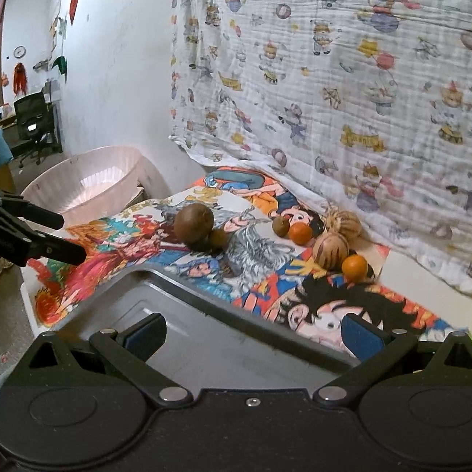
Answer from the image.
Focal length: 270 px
Prompt: For my lab report, what is the width of the orange at (354, 268)? Measure in cm.
Response: About 3 cm across.

Prompt: In this picture, how far from the camera is the small brown round fruit at (195, 220)? Measure in cm.
Response: I'd say 35 cm.

Prompt: Measure the straight-line distance from the orange at (354, 268) to the small brown round fruit at (195, 220). Measure in cm.
Response: It comes to 22 cm.

